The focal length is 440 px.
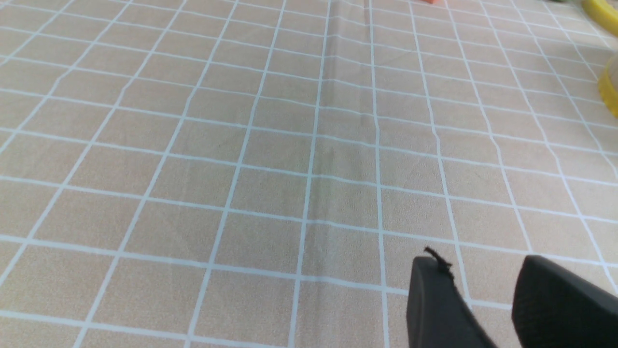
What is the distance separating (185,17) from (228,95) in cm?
13.6

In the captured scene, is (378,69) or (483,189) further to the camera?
(378,69)

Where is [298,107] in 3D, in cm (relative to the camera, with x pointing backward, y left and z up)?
(-35.1, 1.1, 5.9)

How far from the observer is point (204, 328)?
209mm

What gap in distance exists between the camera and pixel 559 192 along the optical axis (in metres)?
0.326

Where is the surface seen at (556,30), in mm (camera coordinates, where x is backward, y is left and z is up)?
(-560, -312, 191)

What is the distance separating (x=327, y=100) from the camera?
0.365 m

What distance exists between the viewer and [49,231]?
0.233 m

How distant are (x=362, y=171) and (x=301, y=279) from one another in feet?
0.335

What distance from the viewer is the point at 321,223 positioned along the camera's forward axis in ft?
0.878

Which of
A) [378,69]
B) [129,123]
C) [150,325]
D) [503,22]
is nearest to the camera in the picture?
[150,325]

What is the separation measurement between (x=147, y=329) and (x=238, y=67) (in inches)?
9.56

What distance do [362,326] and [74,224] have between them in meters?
0.164

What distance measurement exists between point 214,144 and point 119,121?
0.068 metres

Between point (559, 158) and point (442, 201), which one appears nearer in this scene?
point (442, 201)

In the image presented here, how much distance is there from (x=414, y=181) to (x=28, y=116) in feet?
0.875

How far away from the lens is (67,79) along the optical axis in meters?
0.329

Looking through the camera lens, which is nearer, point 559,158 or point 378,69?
point 559,158

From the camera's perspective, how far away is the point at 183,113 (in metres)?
0.322

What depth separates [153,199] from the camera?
0.853ft

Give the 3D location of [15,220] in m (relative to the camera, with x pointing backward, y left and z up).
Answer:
(-0.234, 0.159, -0.022)

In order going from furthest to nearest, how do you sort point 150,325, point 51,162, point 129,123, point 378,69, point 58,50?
point 378,69 → point 58,50 → point 129,123 → point 51,162 → point 150,325

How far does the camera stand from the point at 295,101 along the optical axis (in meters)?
0.356
